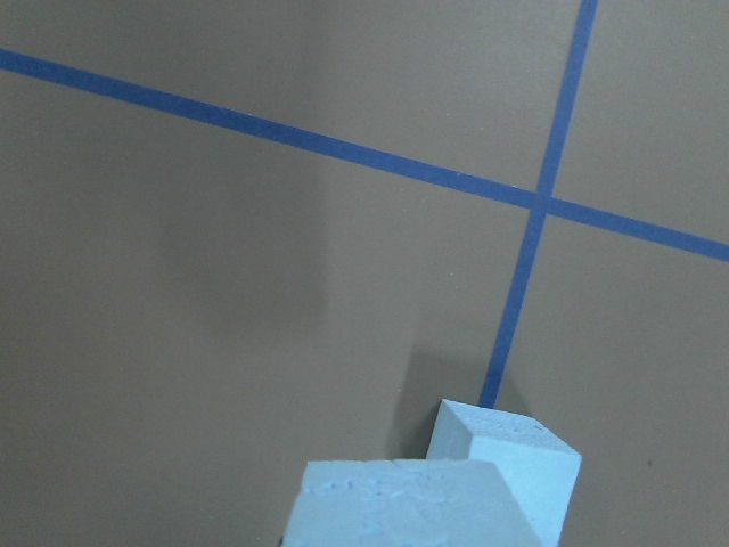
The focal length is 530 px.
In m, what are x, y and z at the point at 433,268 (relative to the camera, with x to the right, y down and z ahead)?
(0.039, -0.004, 0.303)

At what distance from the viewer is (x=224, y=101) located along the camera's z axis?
284 millimetres

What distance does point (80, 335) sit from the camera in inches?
11.22

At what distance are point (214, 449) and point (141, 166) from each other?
16.0 cm

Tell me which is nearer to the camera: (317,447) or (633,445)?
(317,447)

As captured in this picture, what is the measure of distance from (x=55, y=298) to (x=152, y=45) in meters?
0.144

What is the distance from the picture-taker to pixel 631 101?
12.09 inches

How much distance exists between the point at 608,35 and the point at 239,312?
0.861ft

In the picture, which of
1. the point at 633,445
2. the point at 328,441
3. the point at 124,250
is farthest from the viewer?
the point at 633,445

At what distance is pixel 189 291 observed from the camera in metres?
0.289

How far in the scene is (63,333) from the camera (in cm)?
28.4

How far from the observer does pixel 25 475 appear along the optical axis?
28.7 centimetres

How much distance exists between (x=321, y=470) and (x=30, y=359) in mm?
209

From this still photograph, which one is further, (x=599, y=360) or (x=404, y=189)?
(x=599, y=360)

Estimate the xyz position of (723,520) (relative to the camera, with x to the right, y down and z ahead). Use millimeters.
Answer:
(229, 156, 335)

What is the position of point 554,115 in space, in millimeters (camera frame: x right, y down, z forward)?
(109, -92, 303)

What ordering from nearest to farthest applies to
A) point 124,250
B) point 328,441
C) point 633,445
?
point 124,250 → point 328,441 → point 633,445

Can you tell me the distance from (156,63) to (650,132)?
0.921 ft

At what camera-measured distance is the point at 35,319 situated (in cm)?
28.2

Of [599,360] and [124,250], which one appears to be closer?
[124,250]

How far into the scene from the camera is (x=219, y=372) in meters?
0.295

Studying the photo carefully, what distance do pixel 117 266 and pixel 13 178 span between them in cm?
6.9

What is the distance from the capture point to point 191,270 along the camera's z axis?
28.8 cm
